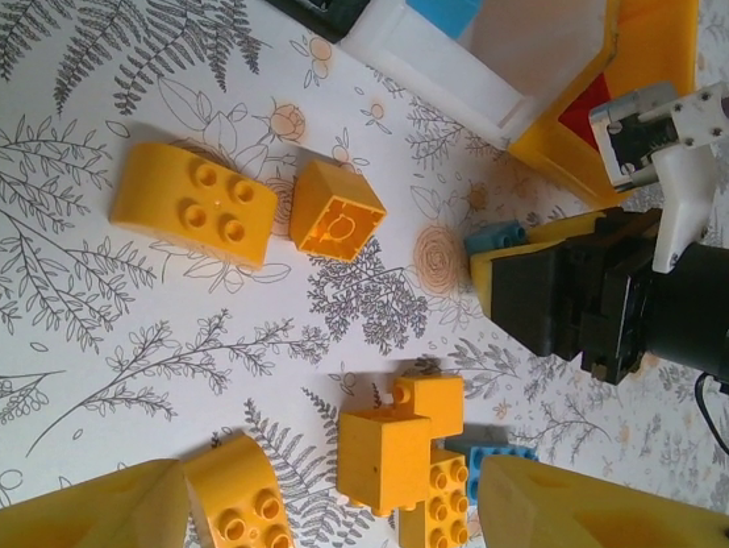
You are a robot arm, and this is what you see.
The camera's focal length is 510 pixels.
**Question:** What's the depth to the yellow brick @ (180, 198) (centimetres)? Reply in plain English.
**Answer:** The z-distance from the camera to the yellow brick @ (180, 198) is 19 centimetres.

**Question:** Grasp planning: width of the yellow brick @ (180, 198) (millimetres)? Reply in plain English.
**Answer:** The yellow brick @ (180, 198) measures 32 millimetres across.

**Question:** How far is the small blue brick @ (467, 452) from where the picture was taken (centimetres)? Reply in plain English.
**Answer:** Looking through the camera, the small blue brick @ (467, 452) is about 28 centimetres away.

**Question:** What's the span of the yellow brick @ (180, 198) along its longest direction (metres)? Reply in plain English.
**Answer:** The estimated length of the yellow brick @ (180, 198) is 0.06 metres.

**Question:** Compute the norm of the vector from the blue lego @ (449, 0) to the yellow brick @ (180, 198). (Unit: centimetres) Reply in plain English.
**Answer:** From the blue lego @ (449, 0) to the yellow brick @ (180, 198) it is 15 centimetres.

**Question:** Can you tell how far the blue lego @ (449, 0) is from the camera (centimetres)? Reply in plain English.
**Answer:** The distance from the camera to the blue lego @ (449, 0) is 22 centimetres.

